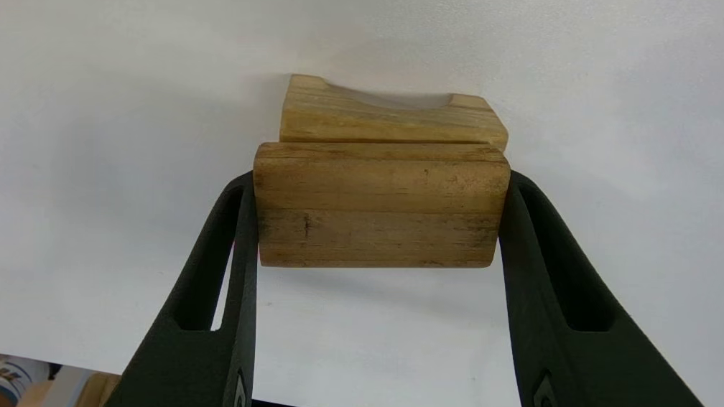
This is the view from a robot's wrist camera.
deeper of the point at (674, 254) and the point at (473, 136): the point at (674, 254)
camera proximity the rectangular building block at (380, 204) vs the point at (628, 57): the rectangular building block at (380, 204)
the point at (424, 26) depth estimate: 5.9in
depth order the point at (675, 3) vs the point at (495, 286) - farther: the point at (495, 286)
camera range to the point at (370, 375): 8.3in
